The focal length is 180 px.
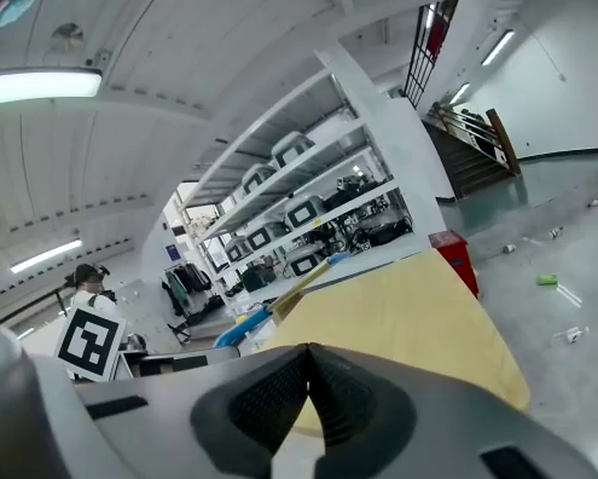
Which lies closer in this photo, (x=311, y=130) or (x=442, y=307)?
(x=442, y=307)

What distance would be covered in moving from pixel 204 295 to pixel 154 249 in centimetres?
172.4

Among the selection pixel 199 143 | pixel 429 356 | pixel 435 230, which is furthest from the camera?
pixel 199 143

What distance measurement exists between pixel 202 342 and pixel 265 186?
3.37 meters

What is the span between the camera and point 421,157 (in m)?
2.66

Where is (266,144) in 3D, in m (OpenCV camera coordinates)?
(-0.299, -0.862, 1.565)

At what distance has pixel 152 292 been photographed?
3421 millimetres

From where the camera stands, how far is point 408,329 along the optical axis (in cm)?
29.5

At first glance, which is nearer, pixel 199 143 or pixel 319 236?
pixel 199 143

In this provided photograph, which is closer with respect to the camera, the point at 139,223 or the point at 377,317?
the point at 377,317

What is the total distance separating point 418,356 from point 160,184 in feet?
11.78

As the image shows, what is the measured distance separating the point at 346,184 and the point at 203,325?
12.387 feet

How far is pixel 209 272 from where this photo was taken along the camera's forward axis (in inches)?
72.76

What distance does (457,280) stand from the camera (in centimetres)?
34.1

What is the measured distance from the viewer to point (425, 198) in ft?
4.03

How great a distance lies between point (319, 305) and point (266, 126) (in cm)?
132.6

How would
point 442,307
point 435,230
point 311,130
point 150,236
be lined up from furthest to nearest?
point 150,236 > point 311,130 > point 435,230 > point 442,307

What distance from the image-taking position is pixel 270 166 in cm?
154.9

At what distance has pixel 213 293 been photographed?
15.217 ft

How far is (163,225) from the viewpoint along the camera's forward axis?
435.1 centimetres

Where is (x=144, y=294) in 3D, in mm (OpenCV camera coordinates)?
(-3327, 1104, 3153)

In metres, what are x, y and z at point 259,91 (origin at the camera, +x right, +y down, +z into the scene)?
(-0.448, -1.629, 1.712)

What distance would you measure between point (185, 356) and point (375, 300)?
47.2cm
